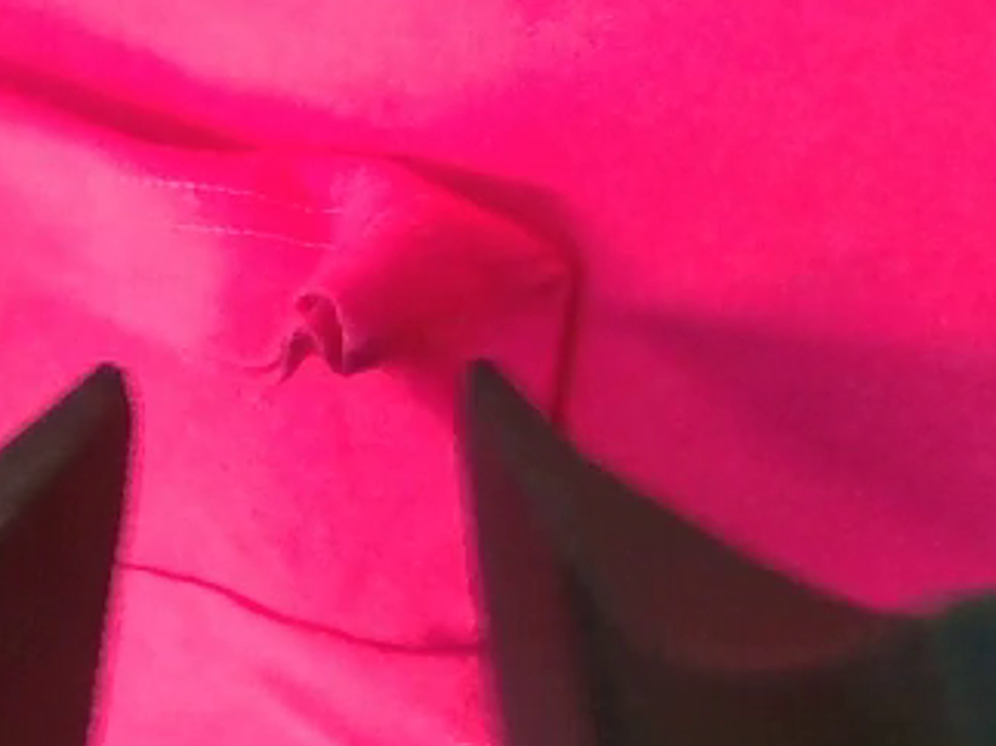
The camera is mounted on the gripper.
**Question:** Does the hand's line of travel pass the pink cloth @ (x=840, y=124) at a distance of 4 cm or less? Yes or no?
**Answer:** no

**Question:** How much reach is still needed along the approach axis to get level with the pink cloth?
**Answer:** 1.5 cm

